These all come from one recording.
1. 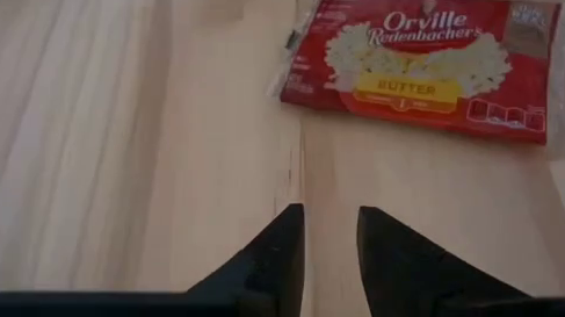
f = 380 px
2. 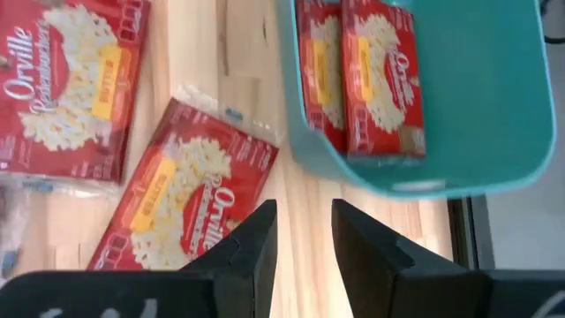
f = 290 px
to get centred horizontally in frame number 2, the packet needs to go left.
